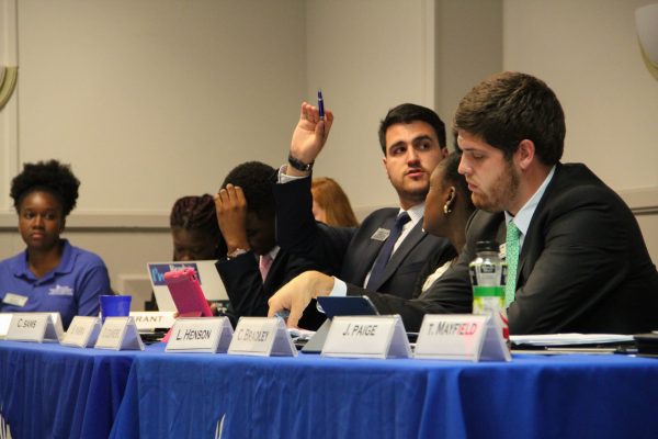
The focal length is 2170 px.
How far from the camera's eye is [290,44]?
12.5 meters

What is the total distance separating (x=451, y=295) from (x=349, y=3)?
652cm

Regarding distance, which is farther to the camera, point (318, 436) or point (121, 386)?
point (121, 386)

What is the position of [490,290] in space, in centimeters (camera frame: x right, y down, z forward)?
(23, 10, 308)

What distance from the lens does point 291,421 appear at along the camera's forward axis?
3012mm

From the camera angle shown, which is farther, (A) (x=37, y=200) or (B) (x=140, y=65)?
(B) (x=140, y=65)

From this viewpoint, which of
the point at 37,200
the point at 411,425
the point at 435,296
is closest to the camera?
the point at 411,425

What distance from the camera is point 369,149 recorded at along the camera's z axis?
35.0 ft

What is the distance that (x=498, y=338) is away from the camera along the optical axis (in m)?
2.74

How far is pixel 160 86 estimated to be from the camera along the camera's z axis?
12042 millimetres

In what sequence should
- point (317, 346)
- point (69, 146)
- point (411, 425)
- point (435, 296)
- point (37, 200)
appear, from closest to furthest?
point (411, 425) → point (317, 346) → point (435, 296) → point (37, 200) → point (69, 146)

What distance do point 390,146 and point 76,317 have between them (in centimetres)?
212

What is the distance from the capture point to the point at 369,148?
10.7 meters

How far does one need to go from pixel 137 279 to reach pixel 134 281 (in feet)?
0.12

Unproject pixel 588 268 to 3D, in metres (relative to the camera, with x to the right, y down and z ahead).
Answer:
(0.47, 0.09, 3.95)

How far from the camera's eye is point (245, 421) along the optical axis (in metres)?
3.20

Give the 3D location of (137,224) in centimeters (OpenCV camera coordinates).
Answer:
(-104, 3, 1173)

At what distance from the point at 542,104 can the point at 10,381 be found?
130cm

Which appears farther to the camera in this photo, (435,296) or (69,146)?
(69,146)

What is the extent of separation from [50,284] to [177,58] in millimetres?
3326

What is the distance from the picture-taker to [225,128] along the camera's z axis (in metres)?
12.3

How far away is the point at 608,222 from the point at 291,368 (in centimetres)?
123

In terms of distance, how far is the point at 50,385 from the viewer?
4.23 m
